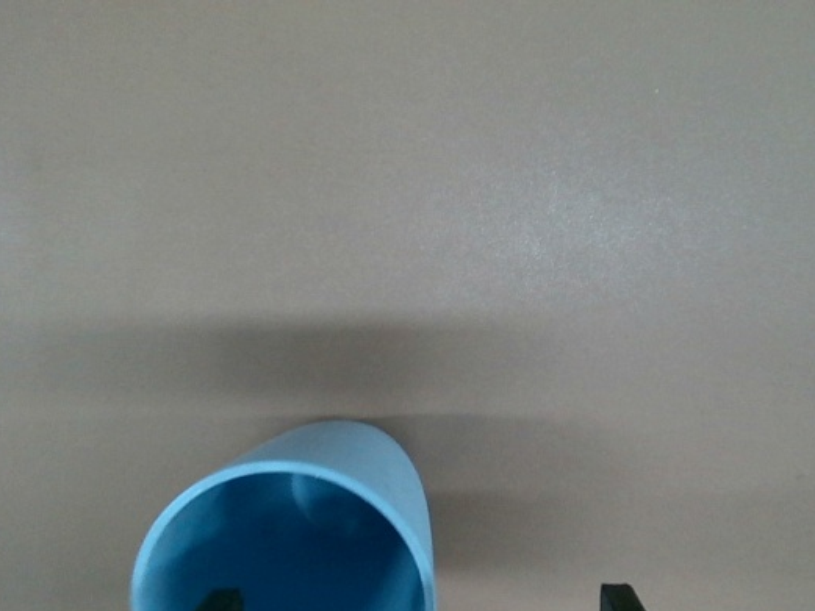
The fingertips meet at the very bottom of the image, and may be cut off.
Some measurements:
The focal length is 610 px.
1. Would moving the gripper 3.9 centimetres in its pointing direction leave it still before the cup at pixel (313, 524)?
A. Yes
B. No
A
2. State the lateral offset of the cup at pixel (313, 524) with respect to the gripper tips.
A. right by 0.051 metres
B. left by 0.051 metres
B
